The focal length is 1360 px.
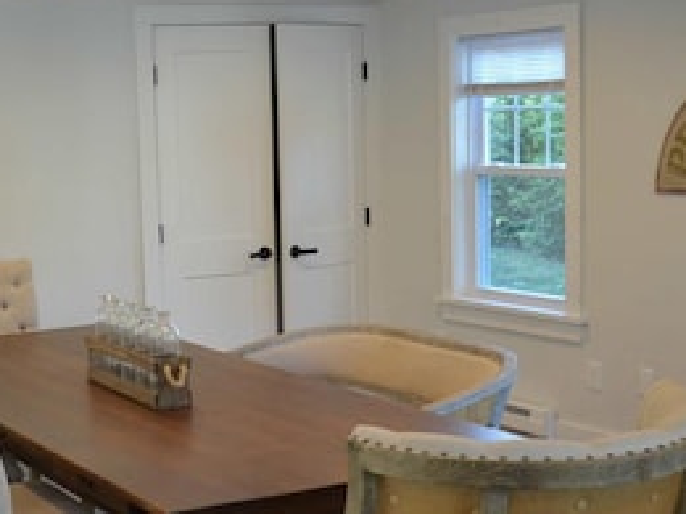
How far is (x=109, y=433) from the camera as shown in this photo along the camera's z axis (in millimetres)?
3500

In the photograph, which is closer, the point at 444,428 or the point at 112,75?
the point at 444,428

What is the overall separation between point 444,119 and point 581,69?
909mm

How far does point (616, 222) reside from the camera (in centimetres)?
585

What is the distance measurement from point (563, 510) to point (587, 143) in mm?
3754

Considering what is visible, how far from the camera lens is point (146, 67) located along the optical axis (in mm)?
6369

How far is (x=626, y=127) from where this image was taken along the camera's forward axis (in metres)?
5.77

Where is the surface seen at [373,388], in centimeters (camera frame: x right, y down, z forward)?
(10, 43, 447)

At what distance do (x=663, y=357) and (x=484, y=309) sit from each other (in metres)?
1.07

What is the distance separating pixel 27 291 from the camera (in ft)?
18.5

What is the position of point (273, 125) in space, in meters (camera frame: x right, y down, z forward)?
(-0.35, -0.65, 6.78)

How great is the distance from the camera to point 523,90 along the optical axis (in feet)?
20.7

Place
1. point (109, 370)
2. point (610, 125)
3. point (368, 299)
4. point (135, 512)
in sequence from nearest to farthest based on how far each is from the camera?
point (135, 512) < point (109, 370) < point (610, 125) < point (368, 299)

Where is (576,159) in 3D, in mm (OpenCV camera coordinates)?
(975, -409, 5972)

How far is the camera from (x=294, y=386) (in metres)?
4.07

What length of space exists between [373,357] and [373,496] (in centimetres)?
210

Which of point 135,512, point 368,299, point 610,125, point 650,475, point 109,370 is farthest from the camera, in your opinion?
point 368,299

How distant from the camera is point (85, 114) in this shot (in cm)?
624

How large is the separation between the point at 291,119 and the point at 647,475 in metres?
4.60

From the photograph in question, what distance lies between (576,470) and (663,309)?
11.5ft

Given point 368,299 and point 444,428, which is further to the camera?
point 368,299

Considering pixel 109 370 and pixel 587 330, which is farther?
pixel 587 330

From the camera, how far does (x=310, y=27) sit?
268 inches
